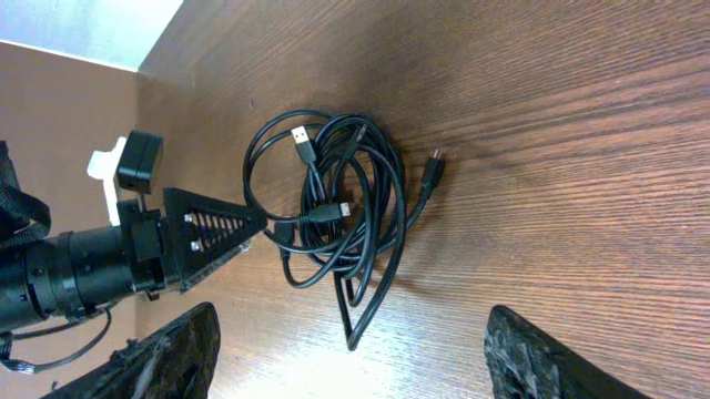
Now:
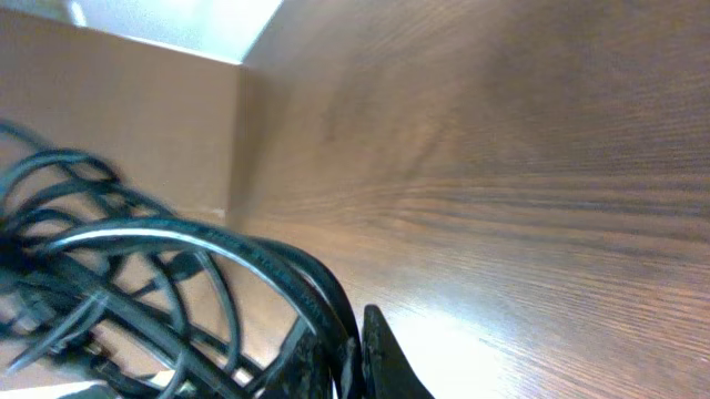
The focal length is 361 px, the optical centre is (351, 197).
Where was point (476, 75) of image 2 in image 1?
[429, 27]
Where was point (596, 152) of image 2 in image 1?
[563, 71]
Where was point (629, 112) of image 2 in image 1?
[589, 29]
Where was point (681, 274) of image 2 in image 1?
[660, 159]
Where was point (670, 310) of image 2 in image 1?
[656, 194]
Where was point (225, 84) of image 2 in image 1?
[120, 93]
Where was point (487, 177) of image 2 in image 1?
[455, 120]
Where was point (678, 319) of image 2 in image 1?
[664, 200]
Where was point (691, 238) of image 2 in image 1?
[664, 125]
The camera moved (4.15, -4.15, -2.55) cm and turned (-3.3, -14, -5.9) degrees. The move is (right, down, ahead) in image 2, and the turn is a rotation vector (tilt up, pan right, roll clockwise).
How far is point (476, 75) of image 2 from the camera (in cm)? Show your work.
Same point in image 1: (429, 27)
Lens distortion: small
With the camera's turn undone = (429, 27) rotated by (3.3, 14, 5.9) degrees = (554, -2)
Shift in x = 554 - 476 = 78 px
Pixels from centre = 554 - 351 = 203 px
Depth = (focal length * move right - pixels from centre * move ahead) / shift = (361 * 4.15 - 203 * (-2.55)) / 78 = (1498.15 - (-517.65)) / 78 = 2015.8 / 78 = 25.8 cm
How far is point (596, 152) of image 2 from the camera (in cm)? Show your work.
Same point in image 1: (563, 71)
Lens distortion: small
With the camera's turn undone = (563, 71) rotated by (3.3, 14, 5.9) degrees = (730, 50)
Shift in x = 730 - 596 = 134 px
Pixels from centre = 730 - 351 = 379 px
Depth = (focal length * move right - pixels from centre * move ahead) / shift = (361 * 4.15 - 379 * (-2.55)) / 134 = (1498.15 - (-966.45)) / 134 = 2464.6 / 134 = 18.4 cm
